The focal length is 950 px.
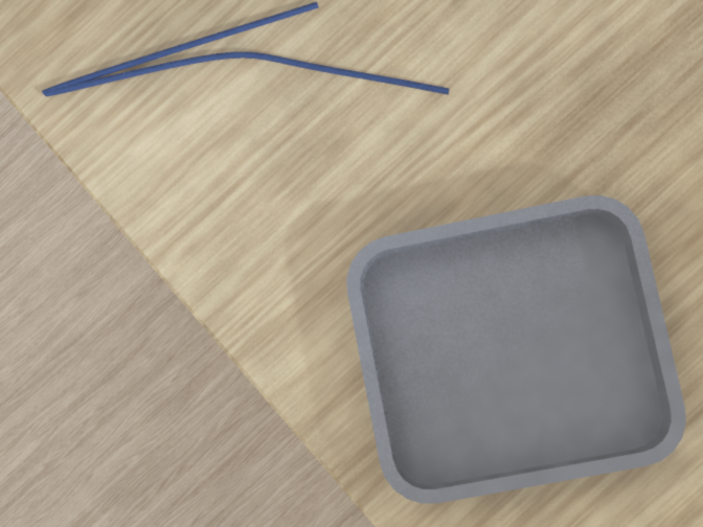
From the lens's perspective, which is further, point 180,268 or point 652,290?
point 180,268

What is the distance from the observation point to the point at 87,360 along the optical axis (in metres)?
1.33

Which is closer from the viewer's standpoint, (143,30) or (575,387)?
(575,387)

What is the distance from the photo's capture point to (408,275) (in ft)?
1.60

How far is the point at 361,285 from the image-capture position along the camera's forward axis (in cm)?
47.7

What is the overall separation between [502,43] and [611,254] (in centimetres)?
12.4

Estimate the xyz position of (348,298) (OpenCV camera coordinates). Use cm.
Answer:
(-0.1, 1.7, 47.1)

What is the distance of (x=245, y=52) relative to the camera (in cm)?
51.0

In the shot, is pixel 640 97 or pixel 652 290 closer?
pixel 652 290

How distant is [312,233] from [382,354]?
0.241 ft

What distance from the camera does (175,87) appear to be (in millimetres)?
515

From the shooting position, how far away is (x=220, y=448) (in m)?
1.30

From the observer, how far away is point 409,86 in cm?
50.0

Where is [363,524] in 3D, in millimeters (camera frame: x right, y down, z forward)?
(16, 349, 1271)

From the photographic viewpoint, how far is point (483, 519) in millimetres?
473

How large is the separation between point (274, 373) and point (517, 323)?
0.13m

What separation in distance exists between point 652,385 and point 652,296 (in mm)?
46
